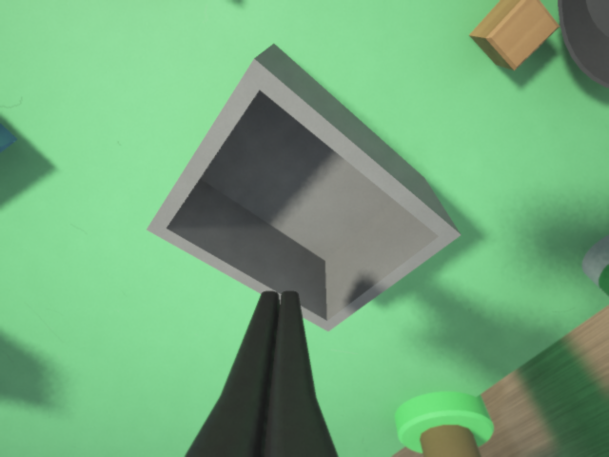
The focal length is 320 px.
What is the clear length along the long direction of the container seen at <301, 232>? 9.1 cm
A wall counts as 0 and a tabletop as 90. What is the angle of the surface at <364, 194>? 90°
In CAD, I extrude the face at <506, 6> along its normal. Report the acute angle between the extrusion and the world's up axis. 90°
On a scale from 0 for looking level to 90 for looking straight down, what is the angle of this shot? 55°
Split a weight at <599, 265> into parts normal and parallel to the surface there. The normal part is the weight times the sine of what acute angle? 1°
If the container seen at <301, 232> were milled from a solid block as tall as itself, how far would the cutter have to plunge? 4.8 cm
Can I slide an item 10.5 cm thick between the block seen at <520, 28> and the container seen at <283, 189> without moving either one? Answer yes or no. no
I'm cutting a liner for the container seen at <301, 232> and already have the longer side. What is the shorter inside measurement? 7.1 cm
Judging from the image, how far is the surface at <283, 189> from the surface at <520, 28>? 12.3 cm
